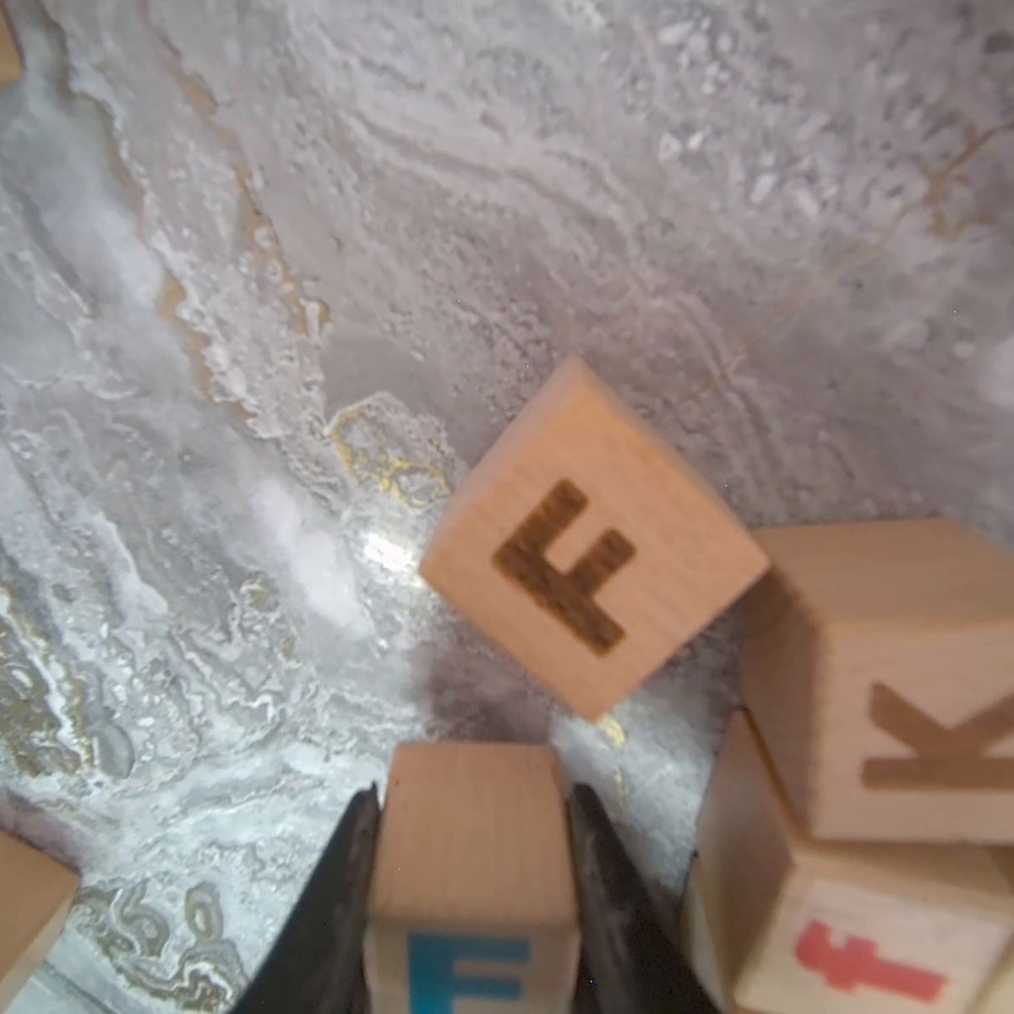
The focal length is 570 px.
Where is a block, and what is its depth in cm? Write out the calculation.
Location: (471, 945)
Opposite edges: (372, 878), (574, 878)
Size in pixels = 574 − 372 = 202 px
Actual size ≈ 2.7 cm
Depth = focal length × actual size / size in pixels = 570 × 2.7 / 202 = 7.6 cm
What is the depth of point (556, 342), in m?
0.088
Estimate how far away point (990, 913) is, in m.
0.073
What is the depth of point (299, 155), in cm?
8.5
